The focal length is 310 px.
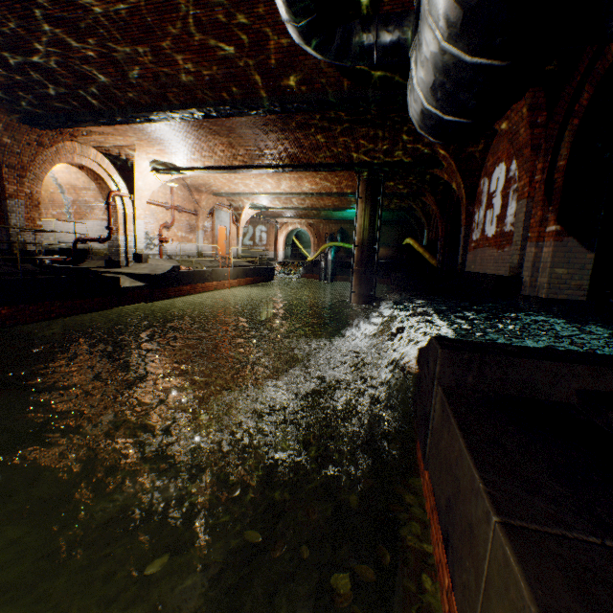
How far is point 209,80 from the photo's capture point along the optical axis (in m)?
6.63

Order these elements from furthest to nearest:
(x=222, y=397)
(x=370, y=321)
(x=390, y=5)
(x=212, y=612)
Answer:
(x=370, y=321), (x=222, y=397), (x=212, y=612), (x=390, y=5)

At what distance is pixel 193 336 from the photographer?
15812 millimetres

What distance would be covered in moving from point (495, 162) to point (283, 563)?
1116cm

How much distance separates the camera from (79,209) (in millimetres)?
14734

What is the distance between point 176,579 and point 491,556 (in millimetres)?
7254

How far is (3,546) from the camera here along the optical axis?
20.1 ft

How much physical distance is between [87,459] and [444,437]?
10317mm

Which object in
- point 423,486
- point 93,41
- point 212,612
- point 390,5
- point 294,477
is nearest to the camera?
point 423,486

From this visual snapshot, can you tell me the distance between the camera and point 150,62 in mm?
6285

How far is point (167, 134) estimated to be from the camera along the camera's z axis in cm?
1034

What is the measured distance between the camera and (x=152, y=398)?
11.9m

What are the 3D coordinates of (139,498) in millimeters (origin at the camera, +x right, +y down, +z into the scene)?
(-4260, 4895, 7812)

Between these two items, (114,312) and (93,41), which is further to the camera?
(114,312)

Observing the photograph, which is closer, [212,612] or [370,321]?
[212,612]

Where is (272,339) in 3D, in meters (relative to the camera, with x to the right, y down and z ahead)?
(-2.45, 2.38, 22.08)

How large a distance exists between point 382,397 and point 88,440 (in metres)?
9.91

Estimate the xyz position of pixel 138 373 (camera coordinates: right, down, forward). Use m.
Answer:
(-6.90, 2.73, 12.59)

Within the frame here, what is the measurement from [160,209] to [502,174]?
14971mm

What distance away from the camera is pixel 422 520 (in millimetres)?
2537

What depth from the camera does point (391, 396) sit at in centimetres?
966

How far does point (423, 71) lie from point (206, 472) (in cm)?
980

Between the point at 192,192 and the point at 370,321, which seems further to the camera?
the point at 192,192
